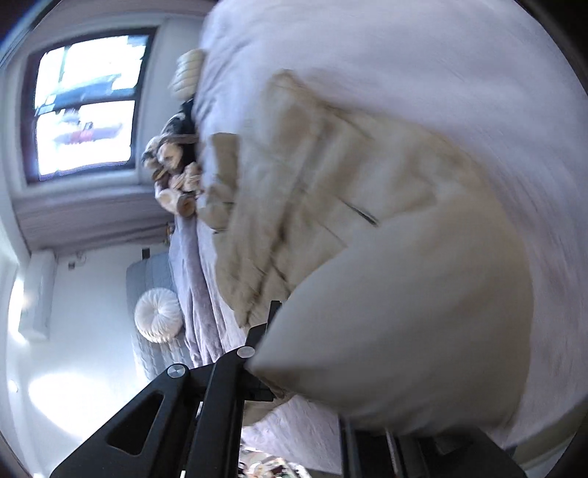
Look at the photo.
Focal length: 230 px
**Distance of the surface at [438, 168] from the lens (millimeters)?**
Roughly 135mm.

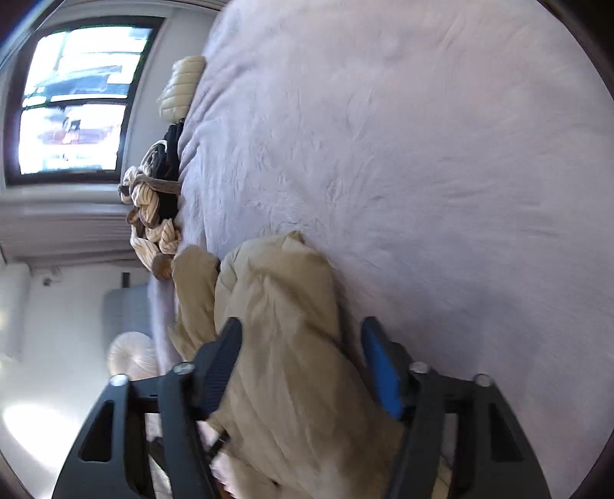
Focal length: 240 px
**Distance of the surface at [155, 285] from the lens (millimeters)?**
Roughly 835mm.

